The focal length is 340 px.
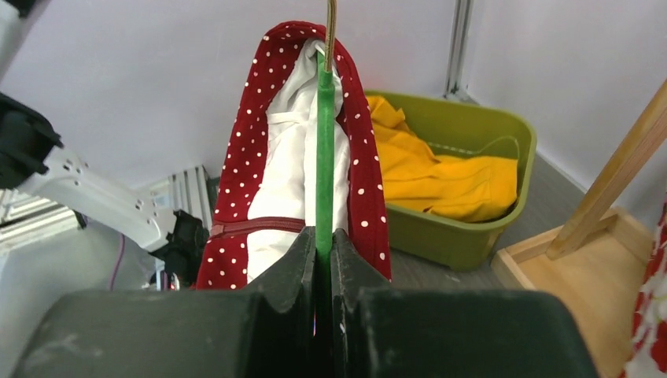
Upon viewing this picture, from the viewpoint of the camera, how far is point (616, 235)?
1.912ft

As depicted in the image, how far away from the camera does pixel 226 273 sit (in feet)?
0.73

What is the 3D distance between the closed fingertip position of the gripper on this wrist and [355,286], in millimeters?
68

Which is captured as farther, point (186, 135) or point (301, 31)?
point (186, 135)

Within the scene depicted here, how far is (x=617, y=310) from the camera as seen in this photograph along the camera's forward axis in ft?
1.68

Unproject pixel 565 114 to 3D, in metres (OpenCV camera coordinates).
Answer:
(0.456, -0.151, 0.649)

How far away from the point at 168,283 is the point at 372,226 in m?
0.64

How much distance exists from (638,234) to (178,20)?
2.924 feet

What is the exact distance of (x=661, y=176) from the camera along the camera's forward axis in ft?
1.71

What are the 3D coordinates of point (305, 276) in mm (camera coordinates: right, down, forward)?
(-6, 22, 90)

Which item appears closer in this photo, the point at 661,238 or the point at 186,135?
the point at 661,238

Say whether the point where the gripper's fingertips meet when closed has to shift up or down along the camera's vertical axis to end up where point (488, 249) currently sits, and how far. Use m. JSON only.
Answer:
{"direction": "down", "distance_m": 0.069}

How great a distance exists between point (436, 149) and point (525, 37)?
289 millimetres

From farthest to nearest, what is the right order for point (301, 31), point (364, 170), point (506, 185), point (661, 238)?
point (506, 185) → point (661, 238) → point (301, 31) → point (364, 170)

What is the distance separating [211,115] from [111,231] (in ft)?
1.16

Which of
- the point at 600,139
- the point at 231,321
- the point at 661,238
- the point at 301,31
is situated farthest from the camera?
the point at 600,139

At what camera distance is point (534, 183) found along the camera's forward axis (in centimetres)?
69.8

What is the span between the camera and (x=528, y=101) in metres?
0.72

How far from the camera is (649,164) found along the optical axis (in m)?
0.54

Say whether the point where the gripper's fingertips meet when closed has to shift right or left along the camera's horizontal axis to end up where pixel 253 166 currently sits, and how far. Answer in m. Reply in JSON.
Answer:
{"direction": "left", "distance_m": 0.054}

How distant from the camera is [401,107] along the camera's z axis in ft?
2.22

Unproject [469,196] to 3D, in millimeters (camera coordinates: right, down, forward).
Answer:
(224, 5, 541)

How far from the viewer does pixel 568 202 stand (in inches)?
25.94

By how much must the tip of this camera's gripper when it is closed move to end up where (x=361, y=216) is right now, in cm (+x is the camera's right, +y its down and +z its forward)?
(1.8, -0.7, 0.6)

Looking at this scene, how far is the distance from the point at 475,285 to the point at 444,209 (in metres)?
0.15

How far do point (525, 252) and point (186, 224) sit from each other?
577 millimetres

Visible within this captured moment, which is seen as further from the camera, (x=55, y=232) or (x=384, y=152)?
(x=55, y=232)
